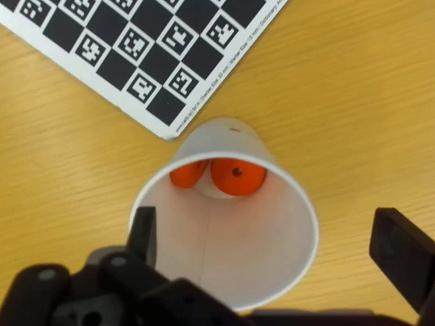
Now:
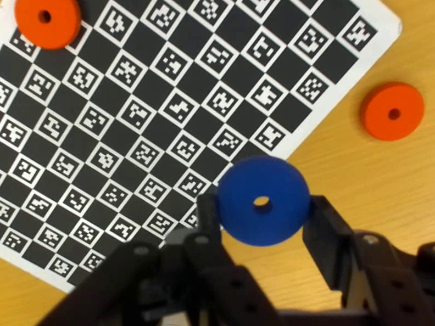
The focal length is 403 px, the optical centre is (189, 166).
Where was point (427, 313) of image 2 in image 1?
on the gripper
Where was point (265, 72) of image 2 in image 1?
out of view
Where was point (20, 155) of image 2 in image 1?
out of view
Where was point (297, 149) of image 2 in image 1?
out of view
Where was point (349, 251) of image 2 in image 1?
on the gripper
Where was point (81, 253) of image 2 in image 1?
[115, 30]
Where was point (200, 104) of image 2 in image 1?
out of view
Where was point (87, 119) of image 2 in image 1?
out of view
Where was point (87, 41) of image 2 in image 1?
out of view
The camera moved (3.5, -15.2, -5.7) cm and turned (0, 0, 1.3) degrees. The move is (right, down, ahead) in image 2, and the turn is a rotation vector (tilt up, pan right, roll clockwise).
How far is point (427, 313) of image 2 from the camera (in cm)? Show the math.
Same point in image 1: it moves with the camera, so can't triangulate
Depth by eye: about 8.7 cm
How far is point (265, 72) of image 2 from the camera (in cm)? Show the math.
Same point in image 1: out of view, so can't triangulate
Depth by eye: about 24.9 cm
